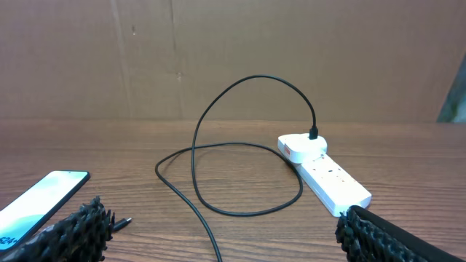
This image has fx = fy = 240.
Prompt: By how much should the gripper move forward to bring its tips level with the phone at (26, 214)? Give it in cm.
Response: About 17.8 centimeters.

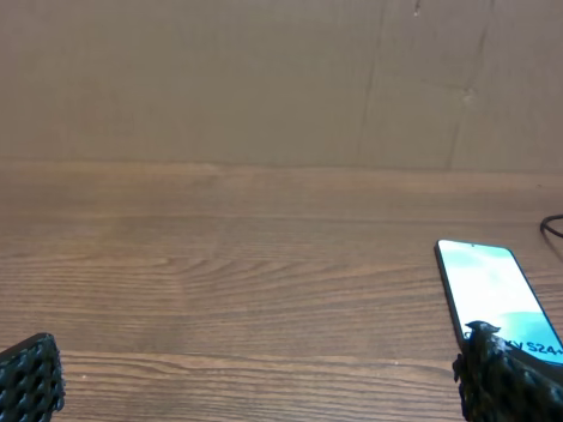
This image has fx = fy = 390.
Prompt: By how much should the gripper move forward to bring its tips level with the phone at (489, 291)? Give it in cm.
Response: About 21.4 centimeters.

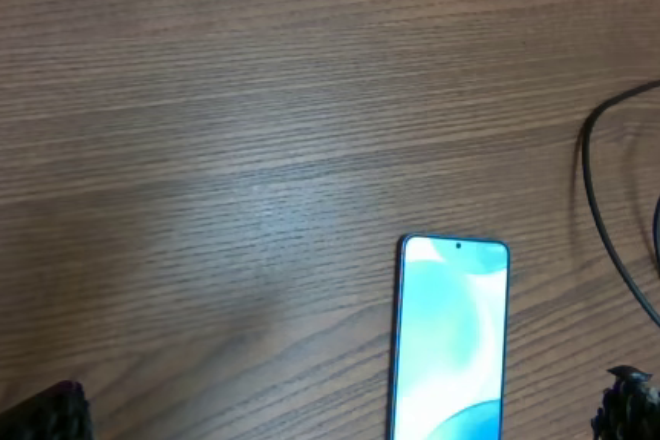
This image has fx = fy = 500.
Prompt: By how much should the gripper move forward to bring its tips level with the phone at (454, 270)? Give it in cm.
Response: About 19.7 centimeters.

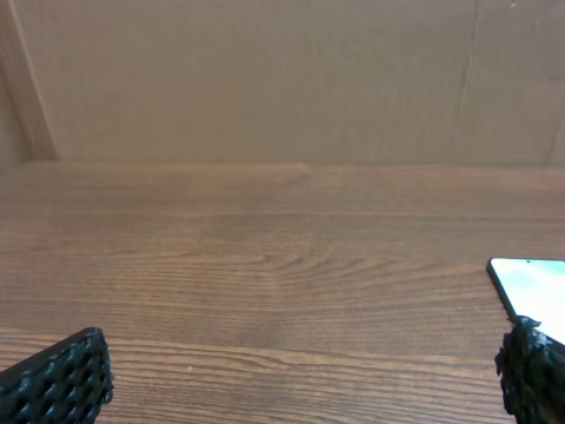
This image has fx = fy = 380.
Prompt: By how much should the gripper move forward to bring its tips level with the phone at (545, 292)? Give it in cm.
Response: About 19.3 centimeters.

